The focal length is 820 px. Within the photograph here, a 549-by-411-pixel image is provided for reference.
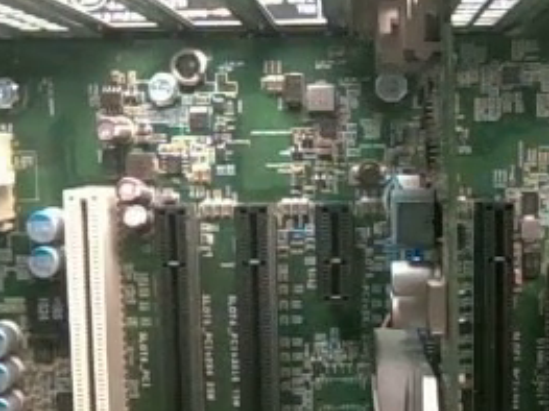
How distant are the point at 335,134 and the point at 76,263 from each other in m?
0.073

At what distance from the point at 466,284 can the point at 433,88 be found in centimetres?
5.2

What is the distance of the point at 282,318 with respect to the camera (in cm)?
21.8

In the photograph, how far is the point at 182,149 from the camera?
218 millimetres

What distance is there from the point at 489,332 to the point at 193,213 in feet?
0.273

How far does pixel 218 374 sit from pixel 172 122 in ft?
0.221

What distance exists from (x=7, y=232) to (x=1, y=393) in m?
0.042

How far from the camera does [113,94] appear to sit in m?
0.219

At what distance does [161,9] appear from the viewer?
0.186 meters

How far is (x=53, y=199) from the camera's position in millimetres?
222

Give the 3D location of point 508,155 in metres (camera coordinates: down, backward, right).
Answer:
(-0.013, -0.208, 0.061)

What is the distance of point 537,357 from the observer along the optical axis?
0.689 feet

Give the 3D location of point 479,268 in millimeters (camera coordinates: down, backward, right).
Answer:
(16, -208, 53)

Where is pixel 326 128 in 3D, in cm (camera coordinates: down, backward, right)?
(-2.0, -21.3, 1.4)

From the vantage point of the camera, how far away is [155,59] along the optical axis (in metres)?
0.217

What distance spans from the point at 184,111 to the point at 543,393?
0.120m

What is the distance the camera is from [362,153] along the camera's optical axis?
0.697ft

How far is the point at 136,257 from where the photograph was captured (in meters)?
0.219
